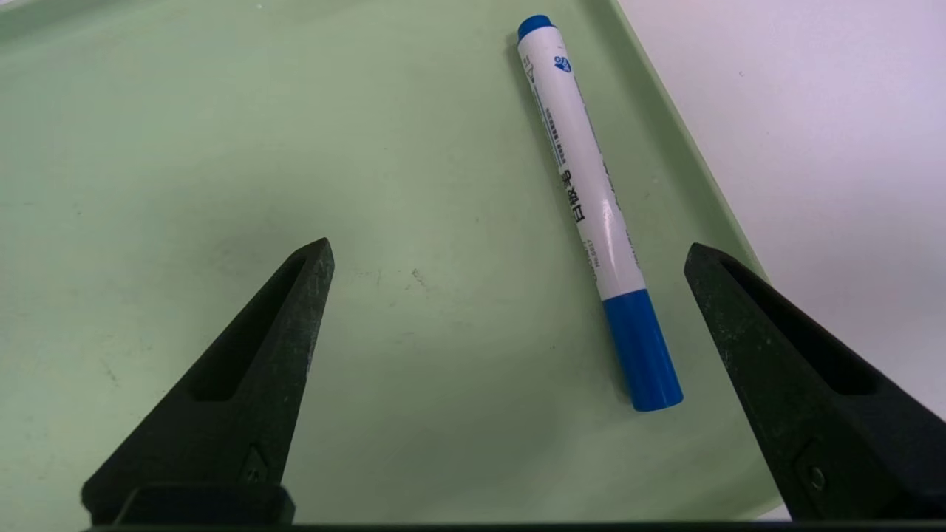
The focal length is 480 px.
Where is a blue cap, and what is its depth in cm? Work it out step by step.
Location: (643, 350)
Opposite edges: (625, 294), (660, 408)
Apparent size = √((660 - 625)² + (408 - 294)²) = 119 px
Physical size ≈ 3.8 cm
Depth = focal length · physical size / apparent size = 480 · 3.8 / 119 = 15.3 cm
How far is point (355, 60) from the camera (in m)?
0.186
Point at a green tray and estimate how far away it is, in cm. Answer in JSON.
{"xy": [222, 148], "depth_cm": 18.0}
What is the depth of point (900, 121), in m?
0.186
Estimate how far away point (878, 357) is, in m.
0.170
